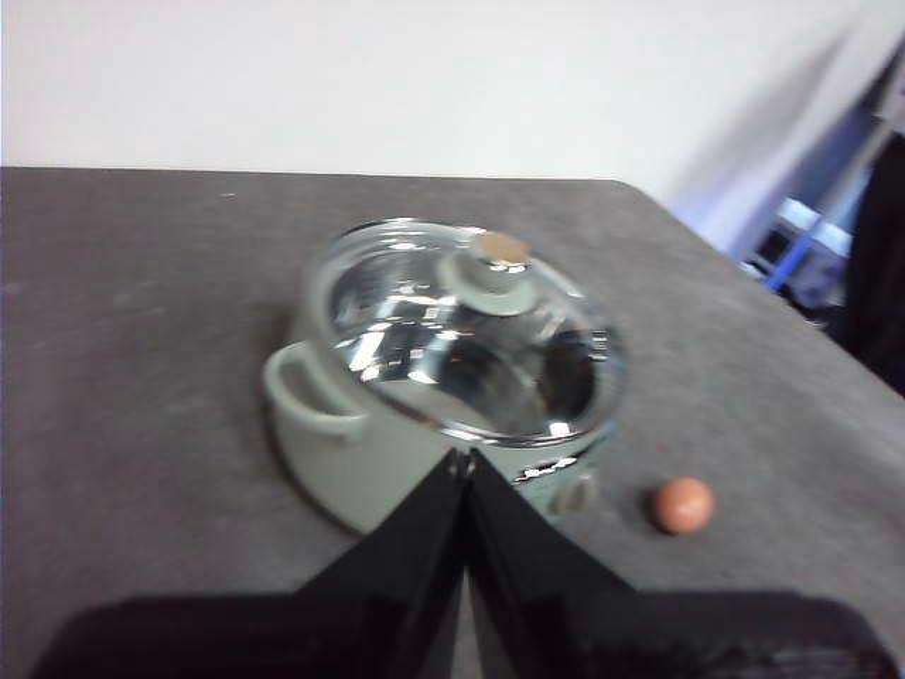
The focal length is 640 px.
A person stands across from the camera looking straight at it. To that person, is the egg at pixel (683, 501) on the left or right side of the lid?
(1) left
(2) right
(1) left

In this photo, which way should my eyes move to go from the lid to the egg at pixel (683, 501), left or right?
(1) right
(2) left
(1) right

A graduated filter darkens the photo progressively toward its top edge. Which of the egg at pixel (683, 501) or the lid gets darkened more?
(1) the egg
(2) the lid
(2) the lid

